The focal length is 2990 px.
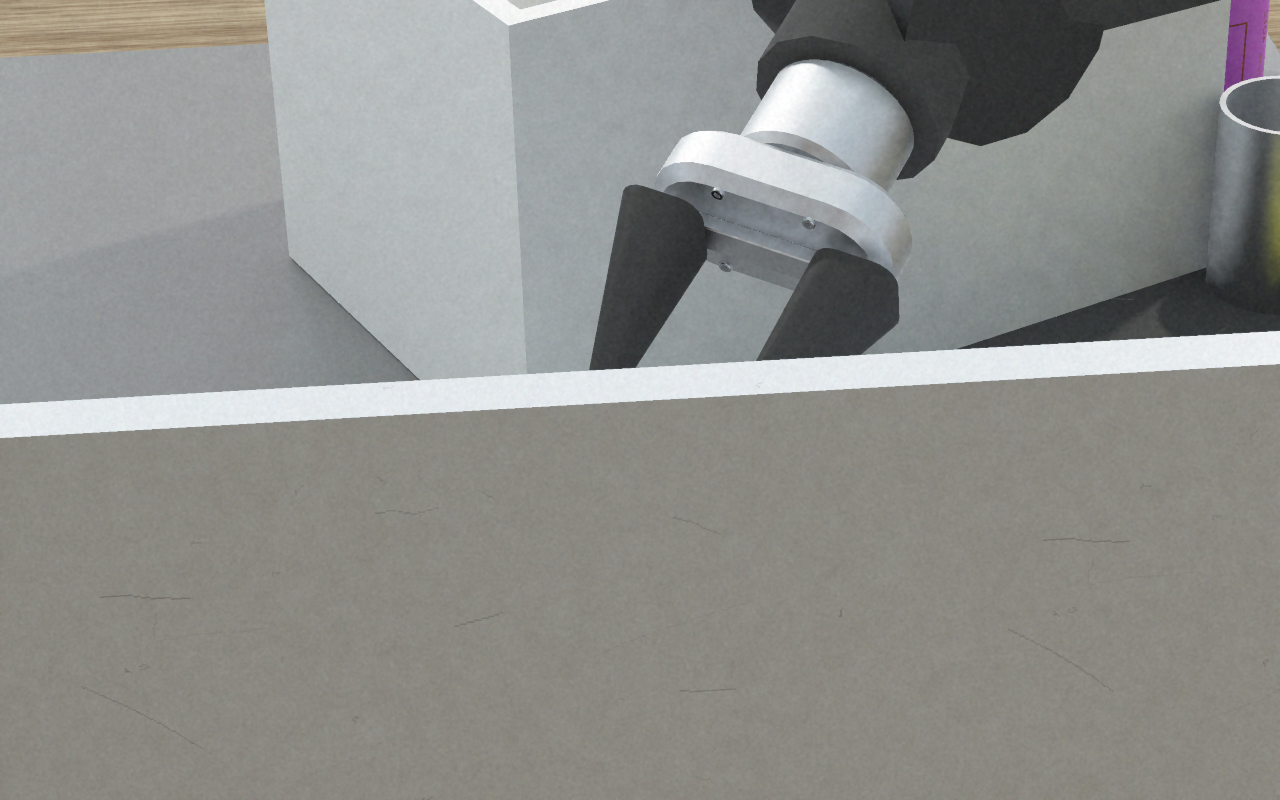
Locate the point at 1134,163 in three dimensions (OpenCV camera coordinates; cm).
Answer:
(23.5, -11.2, 141.9)

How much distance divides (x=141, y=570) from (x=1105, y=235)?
0.650 m

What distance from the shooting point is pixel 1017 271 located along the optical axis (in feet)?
4.629

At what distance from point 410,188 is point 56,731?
0.455 meters

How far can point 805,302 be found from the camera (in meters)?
0.993

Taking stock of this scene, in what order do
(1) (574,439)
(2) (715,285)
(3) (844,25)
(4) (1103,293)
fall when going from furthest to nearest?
1. (4) (1103,293)
2. (2) (715,285)
3. (3) (844,25)
4. (1) (574,439)

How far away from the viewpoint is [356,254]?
1428mm

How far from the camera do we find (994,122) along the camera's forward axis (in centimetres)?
107.5

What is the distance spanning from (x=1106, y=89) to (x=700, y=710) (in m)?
0.533

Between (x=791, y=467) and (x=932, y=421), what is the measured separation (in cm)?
4.5

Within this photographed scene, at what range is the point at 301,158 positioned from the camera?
1.458 m

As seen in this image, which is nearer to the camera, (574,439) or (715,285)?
(574,439)

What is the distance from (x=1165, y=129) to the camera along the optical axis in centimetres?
142.0

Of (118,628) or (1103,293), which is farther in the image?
(1103,293)

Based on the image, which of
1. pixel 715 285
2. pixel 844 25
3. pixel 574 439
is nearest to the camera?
pixel 574 439

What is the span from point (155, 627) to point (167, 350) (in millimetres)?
521

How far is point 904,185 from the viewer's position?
135.1 cm

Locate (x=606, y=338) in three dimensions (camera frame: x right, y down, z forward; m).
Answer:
(-0.011, -0.021, 0.998)

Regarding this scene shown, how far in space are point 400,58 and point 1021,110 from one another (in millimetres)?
340

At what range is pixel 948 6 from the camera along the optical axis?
1.040m

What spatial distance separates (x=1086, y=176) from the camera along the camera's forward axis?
140.7 cm

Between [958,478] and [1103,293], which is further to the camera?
[1103,293]

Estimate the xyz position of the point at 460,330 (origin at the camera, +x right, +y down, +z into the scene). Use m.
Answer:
(-0.080, -0.031, 1.340)
